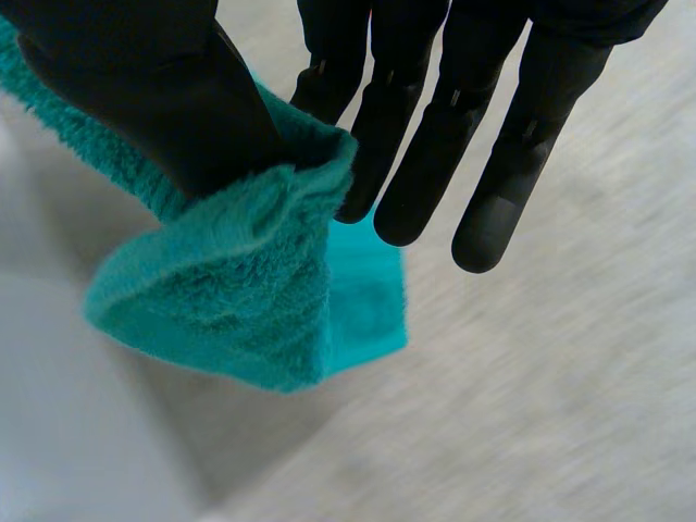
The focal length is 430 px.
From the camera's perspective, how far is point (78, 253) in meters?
0.568

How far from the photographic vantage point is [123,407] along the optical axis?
1.554 ft

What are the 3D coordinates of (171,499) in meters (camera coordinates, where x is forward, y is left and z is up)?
(0.451, 0.184, -0.258)

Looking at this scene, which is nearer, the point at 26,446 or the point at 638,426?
the point at 26,446

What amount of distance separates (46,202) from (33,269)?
5.44 inches

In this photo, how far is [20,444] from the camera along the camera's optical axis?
35.9 cm

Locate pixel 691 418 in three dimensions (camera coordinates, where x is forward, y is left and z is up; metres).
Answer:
(0.436, -0.356, -0.165)

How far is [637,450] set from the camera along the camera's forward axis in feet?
1.434

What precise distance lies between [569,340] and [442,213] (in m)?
0.199

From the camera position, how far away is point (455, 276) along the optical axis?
0.495m

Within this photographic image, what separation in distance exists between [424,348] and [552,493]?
0.195 meters

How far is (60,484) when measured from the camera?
1.198ft

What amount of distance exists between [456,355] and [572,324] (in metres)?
0.131

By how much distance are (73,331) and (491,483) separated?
0.490m

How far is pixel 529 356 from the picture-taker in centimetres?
46.8

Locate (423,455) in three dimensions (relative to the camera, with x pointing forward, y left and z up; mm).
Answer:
(463, -86, -215)

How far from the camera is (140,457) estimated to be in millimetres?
453

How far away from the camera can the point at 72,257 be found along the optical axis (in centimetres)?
56.7

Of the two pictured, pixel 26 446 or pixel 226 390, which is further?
pixel 226 390

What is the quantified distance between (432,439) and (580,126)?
1.323 ft
